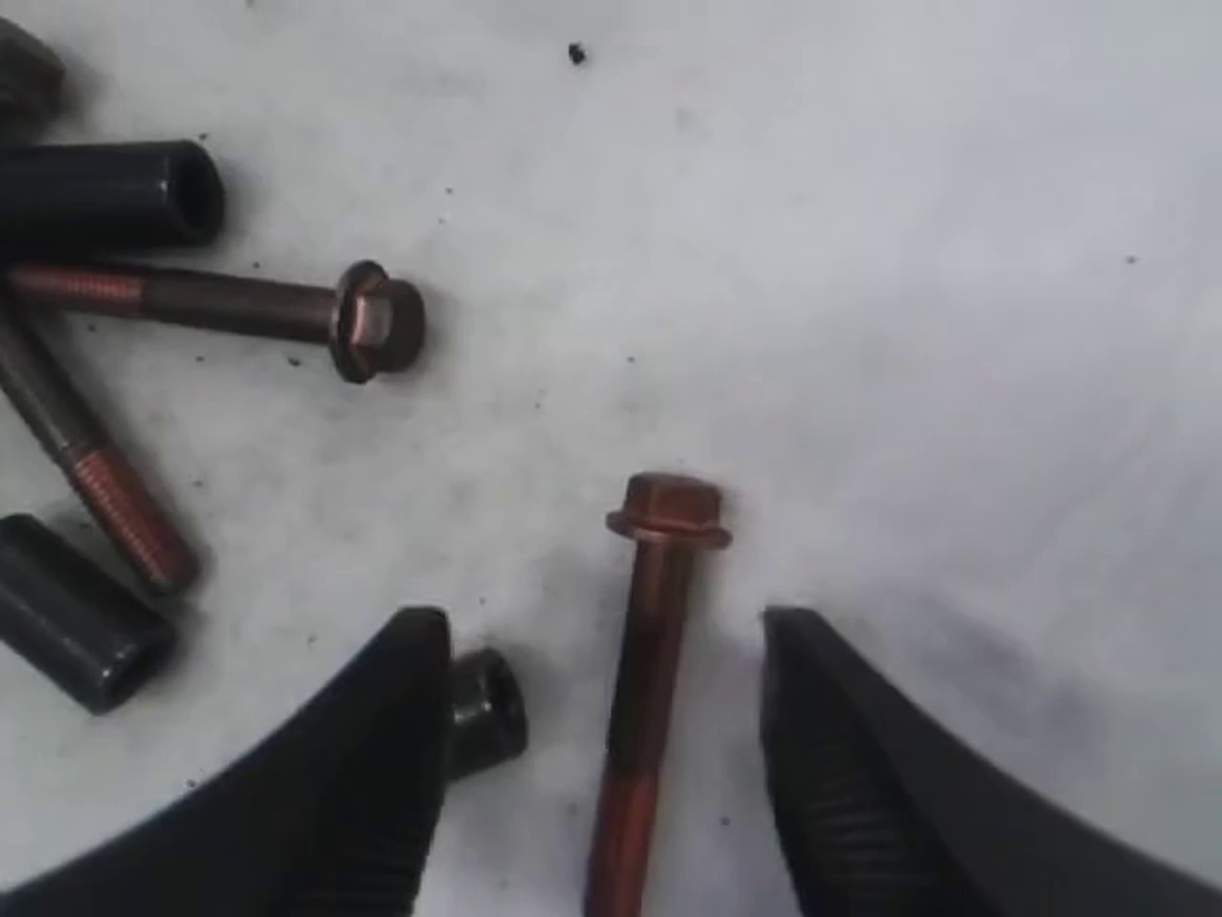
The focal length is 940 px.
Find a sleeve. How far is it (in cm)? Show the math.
Position in the image: (482, 709)
Opposite edges: (486, 648), (486, 768)
Apparent size = 768 − 648 = 120 px
Physical size ≈ 1.9 cm
Depth = focal length × physical size ÷ apparent size = 940 × 1.9 ÷ 120 = 14.9 cm
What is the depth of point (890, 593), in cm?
16.0
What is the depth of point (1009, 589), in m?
0.158
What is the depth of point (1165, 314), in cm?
15.7
